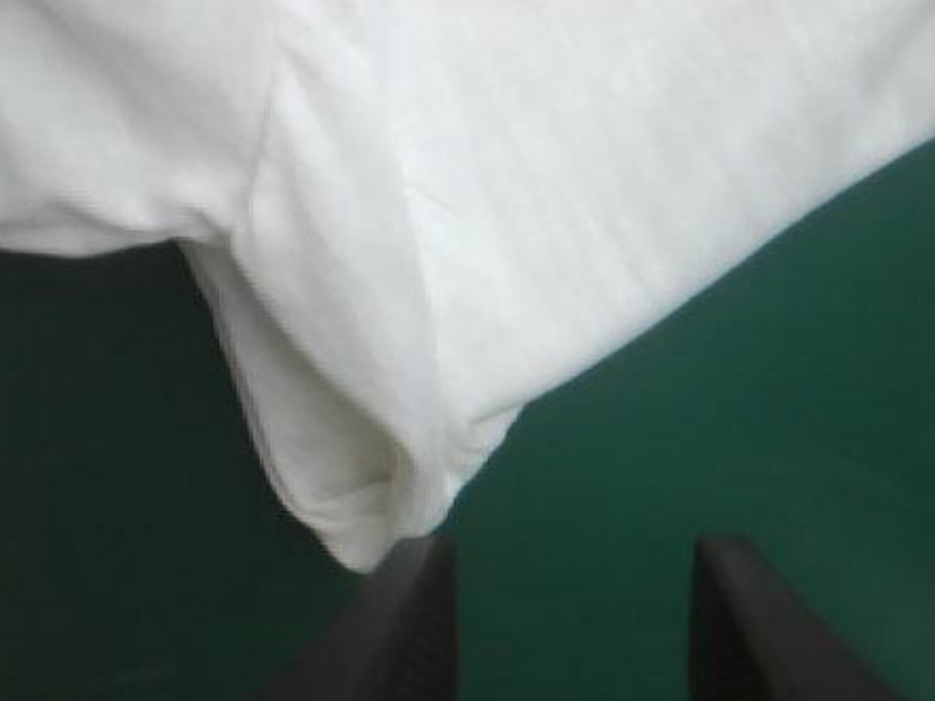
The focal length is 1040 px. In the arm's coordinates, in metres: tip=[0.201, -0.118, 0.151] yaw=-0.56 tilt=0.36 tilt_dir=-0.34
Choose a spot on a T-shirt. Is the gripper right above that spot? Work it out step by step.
T-shirt: at (644, 93)
Where the gripper would land: (449, 425)
Gap right in the picture ≈ 0.038 m
Gap up in the picture ≈ 0.054 m
Picture right, in the arm's axes = (cos(yaw), sin(yaw)) = (cos(-0.56), sin(-0.56)) = (0.847, -0.531)
Picture up, in the arm's axes = (-sin(yaw), cos(yaw)) = (0.531, 0.847)
Move = gap right × picture right + gap up × picture up = 0.038 × (0.847, -0.531) + 0.054 × (0.531, 0.847) = (0.061, 0.026) m
New position = tip + move = (0.201, -0.118) + (0.061, 0.026) = (0.262, -0.092) m
Length of the move = √(0.061² + 0.026²) = 0.066 m
Lined up (within 0.02 m)? 0.066 ≥ 0.02, so no
